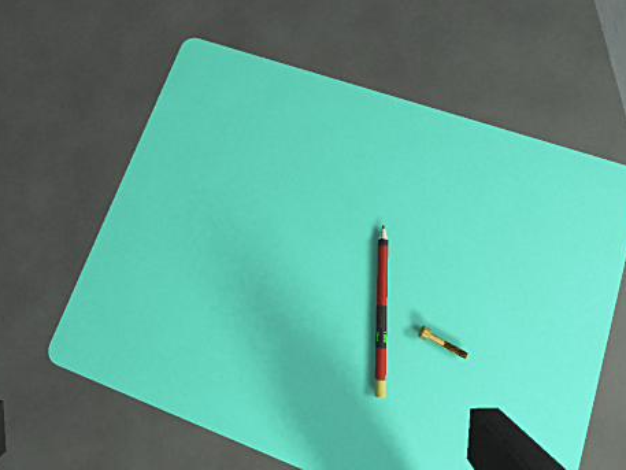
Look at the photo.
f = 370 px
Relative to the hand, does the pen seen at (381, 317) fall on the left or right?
Easy: right.

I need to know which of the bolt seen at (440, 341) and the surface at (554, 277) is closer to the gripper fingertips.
I'd say the bolt seen at (440, 341).

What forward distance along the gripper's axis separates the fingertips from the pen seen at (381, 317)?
Still 22.2 centimetres.

